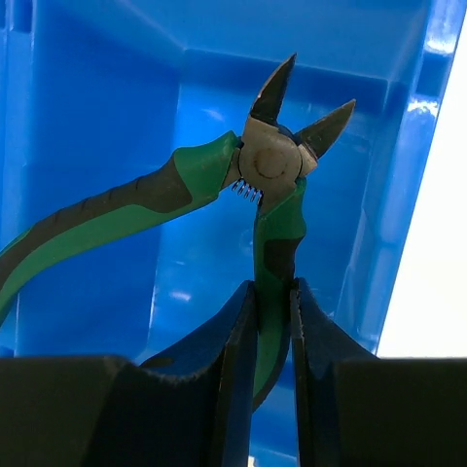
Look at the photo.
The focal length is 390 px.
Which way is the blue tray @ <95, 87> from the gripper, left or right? Left, no doubt.
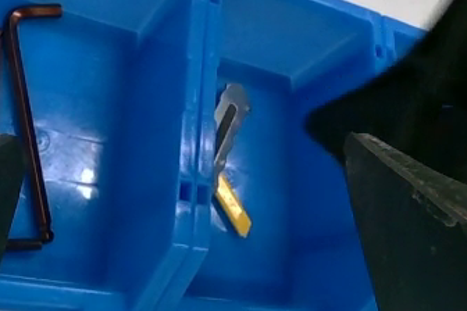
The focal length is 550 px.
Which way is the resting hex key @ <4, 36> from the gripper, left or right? Left, no doubt.
